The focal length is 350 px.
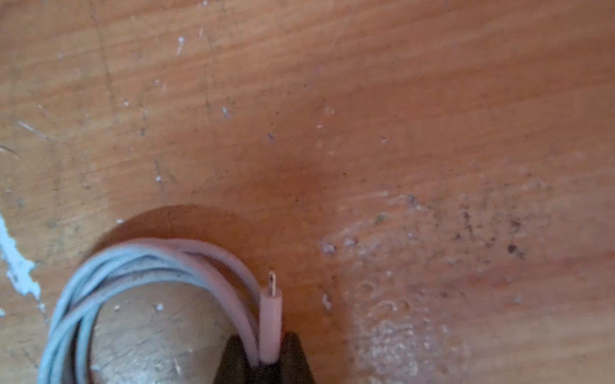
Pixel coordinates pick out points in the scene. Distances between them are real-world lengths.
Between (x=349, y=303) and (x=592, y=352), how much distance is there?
0.070 m

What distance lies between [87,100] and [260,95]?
0.050 meters

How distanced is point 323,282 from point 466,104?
62mm

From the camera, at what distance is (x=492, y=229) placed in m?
0.107

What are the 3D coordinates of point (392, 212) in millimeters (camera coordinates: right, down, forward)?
(24, 5, 104)

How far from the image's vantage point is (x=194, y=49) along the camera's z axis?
0.092 m

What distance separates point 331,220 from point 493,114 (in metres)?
0.054

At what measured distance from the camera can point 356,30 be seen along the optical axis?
0.097 metres

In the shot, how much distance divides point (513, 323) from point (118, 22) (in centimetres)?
13.9

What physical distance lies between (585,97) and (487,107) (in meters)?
0.028

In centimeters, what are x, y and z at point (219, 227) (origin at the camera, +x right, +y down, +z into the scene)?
(-2.6, 0.9, 9.8)

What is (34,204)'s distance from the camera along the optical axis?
0.302 feet

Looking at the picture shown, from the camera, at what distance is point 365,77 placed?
0.099m

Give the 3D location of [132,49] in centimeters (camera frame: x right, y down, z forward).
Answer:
(-5.0, -3.8, 9.0)

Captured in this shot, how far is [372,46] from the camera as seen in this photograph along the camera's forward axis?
0.098m

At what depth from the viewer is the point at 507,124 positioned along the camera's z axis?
0.105 metres

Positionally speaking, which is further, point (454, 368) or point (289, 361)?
point (454, 368)

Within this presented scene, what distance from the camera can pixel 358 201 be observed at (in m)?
0.102

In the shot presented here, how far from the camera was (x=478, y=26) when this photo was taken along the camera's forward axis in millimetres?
101

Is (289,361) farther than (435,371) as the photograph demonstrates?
No
